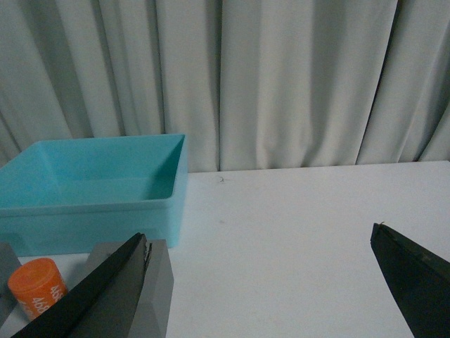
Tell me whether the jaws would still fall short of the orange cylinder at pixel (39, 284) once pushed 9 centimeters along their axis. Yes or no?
yes
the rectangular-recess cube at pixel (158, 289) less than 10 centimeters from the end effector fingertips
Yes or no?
no
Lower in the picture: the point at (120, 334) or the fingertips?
In the picture, the point at (120, 334) appears lower than the fingertips.
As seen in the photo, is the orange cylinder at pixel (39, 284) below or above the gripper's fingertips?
The orange cylinder at pixel (39, 284) appears below the gripper's fingertips in the photo.
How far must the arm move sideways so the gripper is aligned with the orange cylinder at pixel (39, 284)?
21.2 centimeters to the left, more or less.
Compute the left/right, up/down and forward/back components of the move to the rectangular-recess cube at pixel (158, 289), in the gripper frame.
Move 8.1 centimeters to the left, 19.1 centimeters down and 12.2 centimeters forward.
